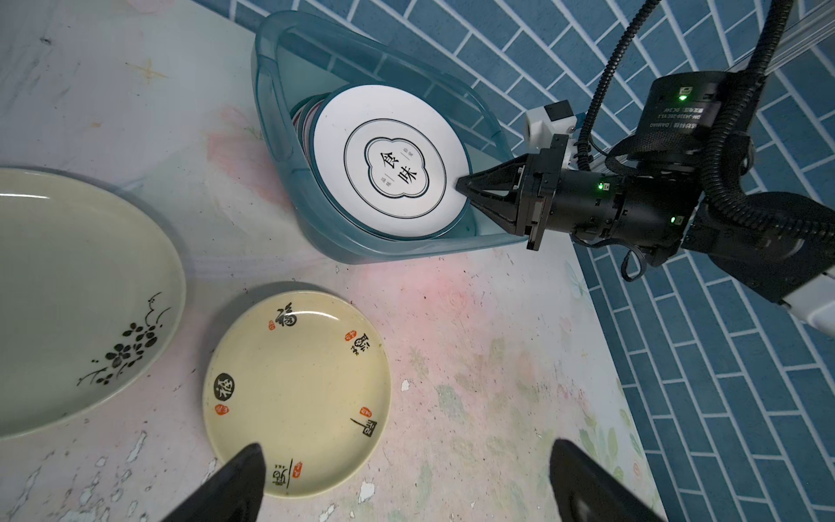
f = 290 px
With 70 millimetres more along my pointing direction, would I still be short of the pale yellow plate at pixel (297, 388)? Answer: Yes.
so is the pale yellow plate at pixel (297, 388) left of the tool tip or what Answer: Yes.
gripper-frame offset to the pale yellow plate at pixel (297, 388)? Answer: Left by 94 millimetres / down by 102 millimetres / forward by 121 millimetres.
